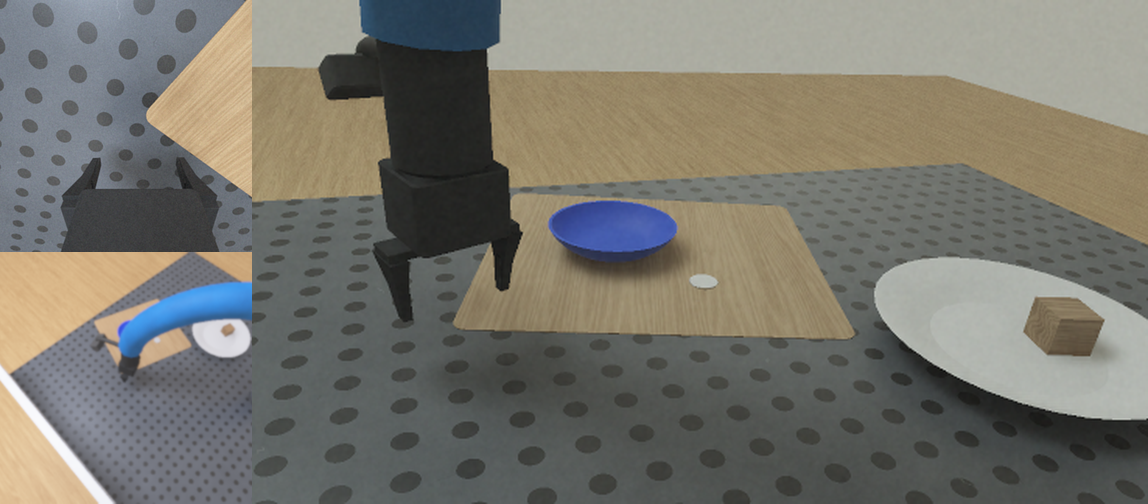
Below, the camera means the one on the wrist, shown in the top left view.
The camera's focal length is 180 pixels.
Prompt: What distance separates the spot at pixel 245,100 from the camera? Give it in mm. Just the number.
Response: 157

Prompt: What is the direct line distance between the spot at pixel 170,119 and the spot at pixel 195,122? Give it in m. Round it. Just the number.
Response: 0.02

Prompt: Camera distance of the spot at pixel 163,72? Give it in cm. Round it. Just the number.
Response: 15

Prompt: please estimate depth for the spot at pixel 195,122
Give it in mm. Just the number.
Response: 170

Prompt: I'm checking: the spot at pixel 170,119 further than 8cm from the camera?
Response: Yes

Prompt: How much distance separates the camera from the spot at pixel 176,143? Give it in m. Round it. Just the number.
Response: 0.18

